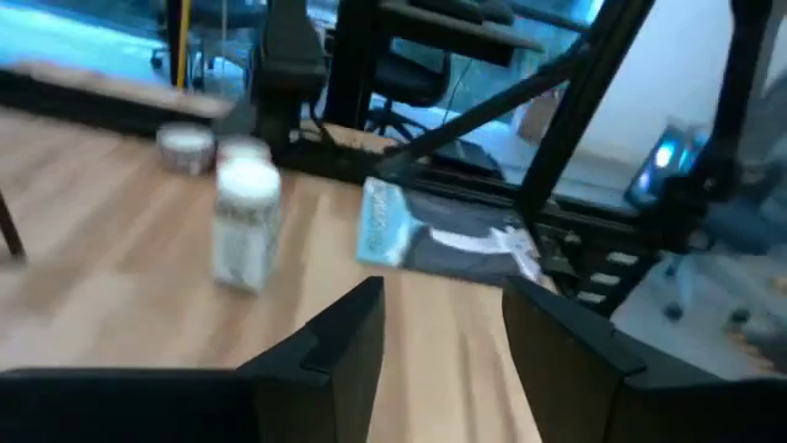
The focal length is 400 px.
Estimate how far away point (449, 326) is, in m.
0.378
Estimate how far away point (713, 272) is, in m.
2.176
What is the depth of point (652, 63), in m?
2.662
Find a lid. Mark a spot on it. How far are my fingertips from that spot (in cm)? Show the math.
Where the fingertips would meet: pixel (433, 294), depth ≈ 11.0 cm
Lid: pixel (250, 180), depth ≈ 29.7 cm
Ahead = object depth − fingertip depth = 29.7 − 11.0 = 18.7 cm
Right of the fingertips ≈ -12.0 cm
Down from the fingertips ≈ -5.3 cm
Distance = √(ahead² + right² + down²) = √(18.7² + (-12.0)² + (-5.3)²) = 22.8 cm
